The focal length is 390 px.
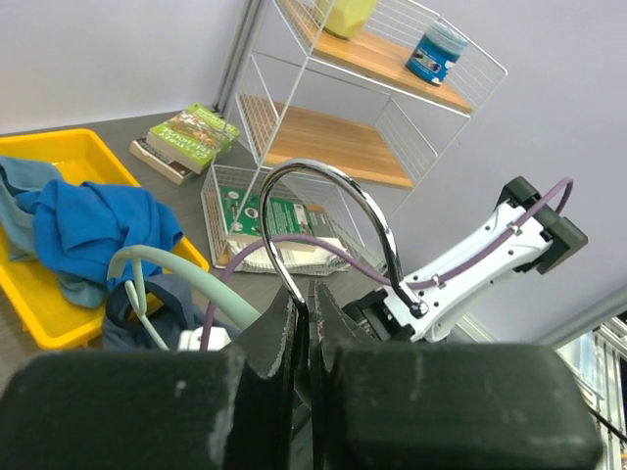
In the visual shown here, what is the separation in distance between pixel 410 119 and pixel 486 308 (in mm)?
466

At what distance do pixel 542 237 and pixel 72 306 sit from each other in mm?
602

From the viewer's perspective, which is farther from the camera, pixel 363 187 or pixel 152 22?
pixel 363 187

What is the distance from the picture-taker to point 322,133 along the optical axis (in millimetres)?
679

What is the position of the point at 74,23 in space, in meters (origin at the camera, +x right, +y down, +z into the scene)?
(-0.417, -0.371, 0.662)

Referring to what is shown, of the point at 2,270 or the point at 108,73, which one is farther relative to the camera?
the point at 108,73

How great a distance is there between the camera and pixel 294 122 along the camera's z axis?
659mm

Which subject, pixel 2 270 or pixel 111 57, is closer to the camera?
pixel 2 270

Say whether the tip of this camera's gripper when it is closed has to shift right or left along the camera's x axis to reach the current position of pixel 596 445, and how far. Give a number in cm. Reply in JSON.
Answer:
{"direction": "right", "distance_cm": 2.5}

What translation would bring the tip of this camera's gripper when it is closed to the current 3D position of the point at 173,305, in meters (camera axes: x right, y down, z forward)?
(-0.178, 0.071, 0.346)

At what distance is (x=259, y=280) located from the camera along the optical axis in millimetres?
719

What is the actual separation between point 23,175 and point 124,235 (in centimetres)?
19.3

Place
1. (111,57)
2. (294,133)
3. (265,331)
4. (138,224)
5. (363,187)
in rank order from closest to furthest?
(265,331)
(138,224)
(294,133)
(111,57)
(363,187)

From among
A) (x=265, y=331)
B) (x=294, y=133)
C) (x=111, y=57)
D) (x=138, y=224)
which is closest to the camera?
(x=265, y=331)

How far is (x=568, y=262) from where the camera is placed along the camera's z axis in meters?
0.758

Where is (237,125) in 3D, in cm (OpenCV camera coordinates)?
(-20.6, -29.8, 102.9)

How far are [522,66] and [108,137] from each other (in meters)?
0.818

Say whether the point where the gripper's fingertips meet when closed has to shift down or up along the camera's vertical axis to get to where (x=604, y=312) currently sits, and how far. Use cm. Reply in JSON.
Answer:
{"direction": "down", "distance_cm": 13.0}

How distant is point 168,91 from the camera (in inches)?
36.16

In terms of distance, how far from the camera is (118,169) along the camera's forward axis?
0.675 m

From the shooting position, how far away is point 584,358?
1023 millimetres

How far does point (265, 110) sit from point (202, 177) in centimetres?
29.0

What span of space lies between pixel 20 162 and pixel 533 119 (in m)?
0.870

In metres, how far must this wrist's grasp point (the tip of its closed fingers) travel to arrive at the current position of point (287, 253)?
0.614

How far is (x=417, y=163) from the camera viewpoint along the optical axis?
702 mm

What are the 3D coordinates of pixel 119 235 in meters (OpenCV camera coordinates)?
(-0.278, -0.002, 0.544)

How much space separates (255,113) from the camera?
60.9 centimetres
